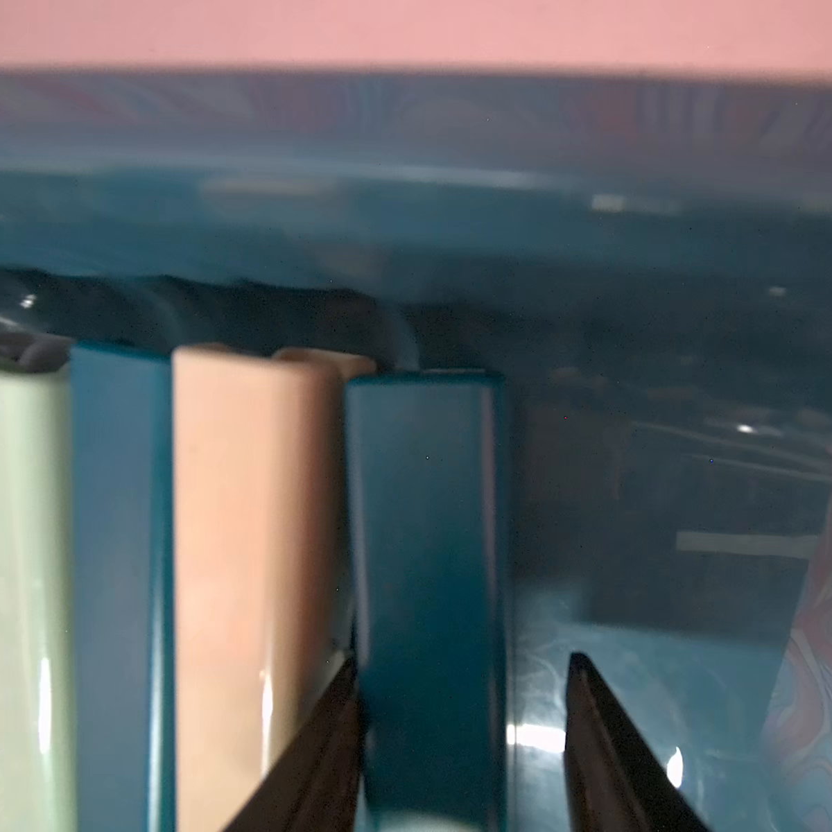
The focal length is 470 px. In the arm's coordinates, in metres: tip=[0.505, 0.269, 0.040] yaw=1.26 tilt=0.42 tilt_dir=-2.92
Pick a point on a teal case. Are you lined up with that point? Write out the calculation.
Teal case: pixel (428, 561)
Where the gripper would land: (475, 682)
Offset right in the image: about -0.007 m
Offset up in the image: about 0.026 m
Image right, in the arm's axes = (cos(yaw), sin(yaw)) = (cos(1.26), sin(1.26)) = (0.306, 0.952)
Image up, in the arm's axes = (-sin(yaw), cos(yaw)) = (-0.952, 0.306)
Move = offset right * image right + offset up * image up = -0.007 * (0.306, 0.952) + 0.026 * (-0.952, 0.306) = (-0.027, 0.001) m
Goal = tip + move = (0.505, 0.269) + (-0.027, 0.001) = (0.478, 0.270) m
Length of the move = sqrt((-0.027)^2 + 0.001^2) = 0.027 m
Lined up (within 0.02 m)? 0.027 >= 0.02, so no
